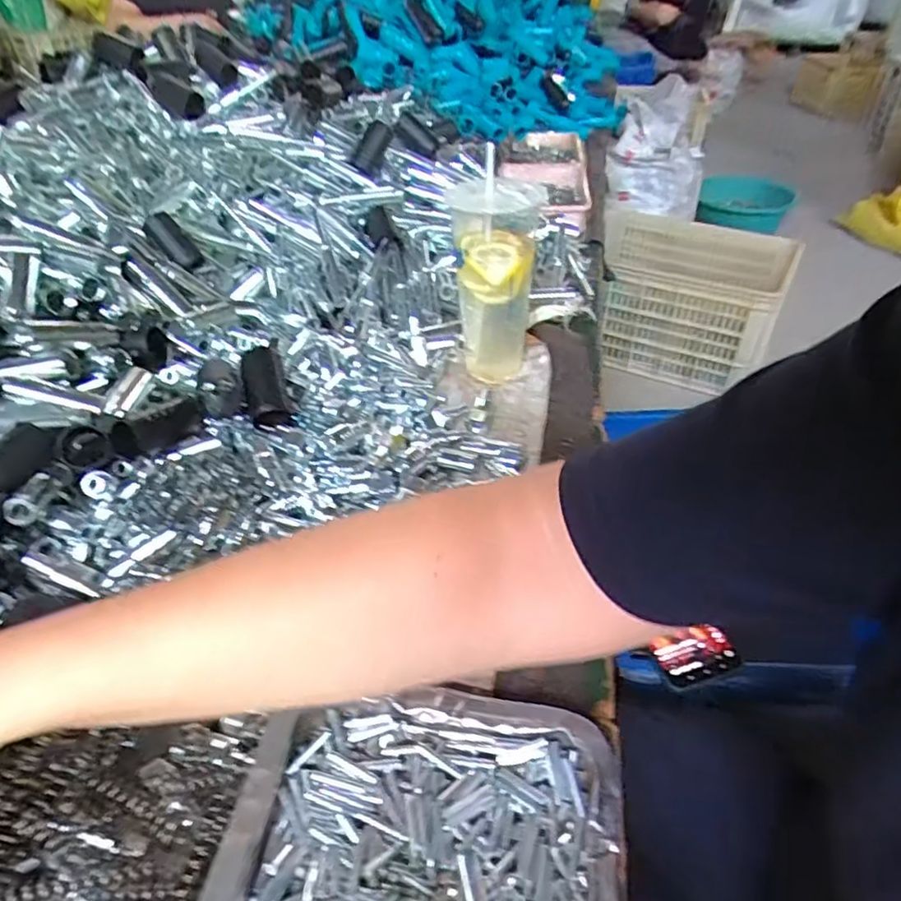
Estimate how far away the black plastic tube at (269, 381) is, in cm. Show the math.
Opposite edges: (255, 346), (274, 428)
Real size ~ 6.7 cm
Apparent size = sqrt((274 - 255)**2 + (428 - 346)**2) = 84 px
Focal length ~ 640 px
Depth = focal length * real size / apparent size = 640 * 6.7 / 84 = 51.0 cm
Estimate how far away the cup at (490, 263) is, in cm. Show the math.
Opposite edges: (493, 145), (463, 357)
Real size ~ 20.4 cm
Apparent size = sqrt((493 - 463)**2 + (357 - 145)**2) = 214 px
Depth = focal length * real size / apparent size = 640 * 20.4 / 214 = 61.0 cm
